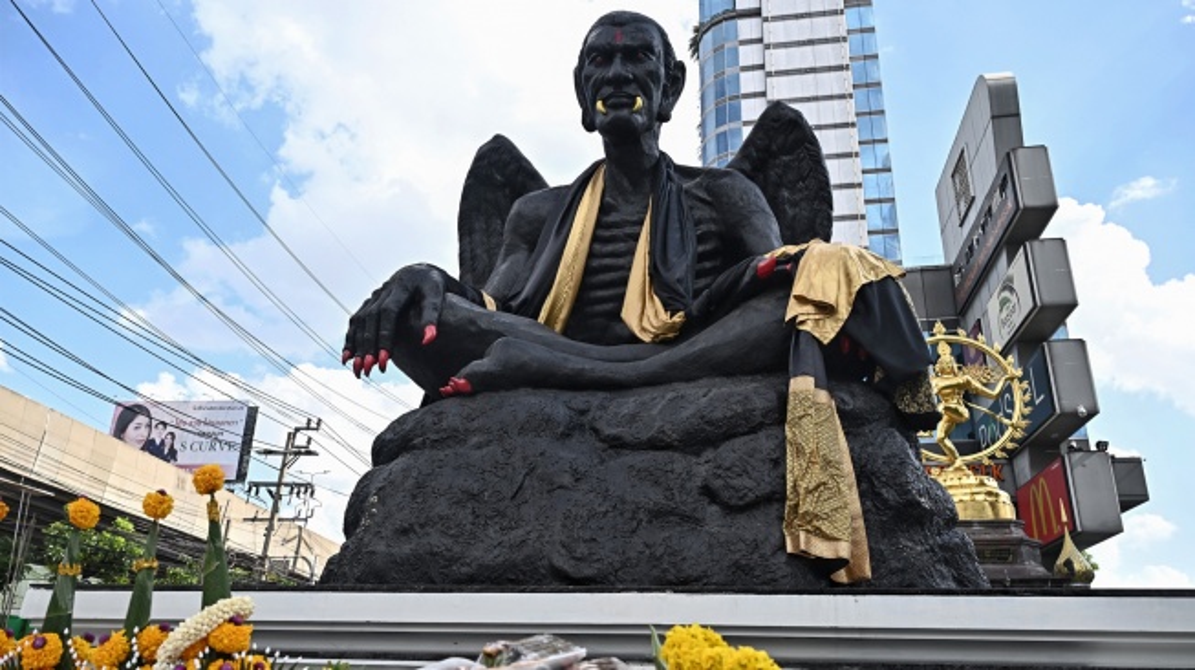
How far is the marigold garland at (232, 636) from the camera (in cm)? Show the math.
Edges: (207, 637), (251, 637)
True span ≈ 7.5 cm
Apparent span = 251 - 207 = 44 px
Focal length ≈ 950 px
Distance from the camera = focal length · true span / apparent span = 950 · 7.5 / 44 = 161.9 cm
